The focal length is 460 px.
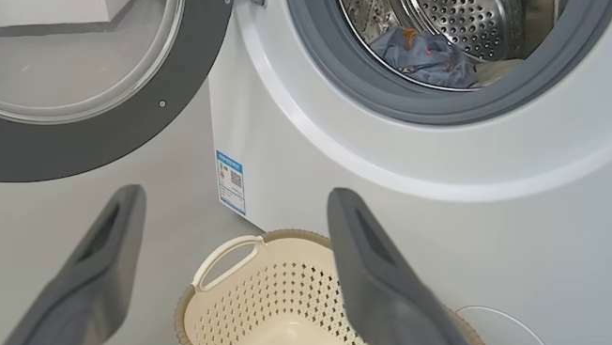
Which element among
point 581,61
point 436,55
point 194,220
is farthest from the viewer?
point 194,220

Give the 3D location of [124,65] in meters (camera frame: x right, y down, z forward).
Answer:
(-0.186, -0.109, 0.446)

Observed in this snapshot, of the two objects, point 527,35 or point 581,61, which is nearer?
point 581,61

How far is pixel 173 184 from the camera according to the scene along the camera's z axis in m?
0.88

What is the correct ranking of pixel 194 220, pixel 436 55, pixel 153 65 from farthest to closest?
pixel 194 220 → pixel 436 55 → pixel 153 65

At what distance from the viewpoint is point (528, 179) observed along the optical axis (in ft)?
1.49

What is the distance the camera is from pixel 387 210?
560mm

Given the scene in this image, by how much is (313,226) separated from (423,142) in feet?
0.71

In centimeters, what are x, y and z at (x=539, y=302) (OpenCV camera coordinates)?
(21.5, 12.0, 49.3)

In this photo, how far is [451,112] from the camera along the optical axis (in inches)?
18.77

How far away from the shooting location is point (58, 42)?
379 millimetres

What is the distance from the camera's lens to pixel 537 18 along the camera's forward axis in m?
0.70

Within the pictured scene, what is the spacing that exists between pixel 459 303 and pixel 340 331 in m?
0.14

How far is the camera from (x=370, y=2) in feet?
2.12

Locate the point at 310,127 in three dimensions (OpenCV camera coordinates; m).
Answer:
(0.004, -0.057, 0.591)

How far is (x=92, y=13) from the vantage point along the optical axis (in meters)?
0.39

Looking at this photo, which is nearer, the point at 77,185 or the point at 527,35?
the point at 527,35

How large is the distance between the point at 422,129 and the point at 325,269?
0.21 m

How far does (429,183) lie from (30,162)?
0.43m

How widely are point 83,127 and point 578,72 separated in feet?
1.52

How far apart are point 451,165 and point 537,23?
1.104 ft

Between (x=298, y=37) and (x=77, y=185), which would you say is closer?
(x=298, y=37)

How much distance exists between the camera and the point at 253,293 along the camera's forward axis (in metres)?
0.59
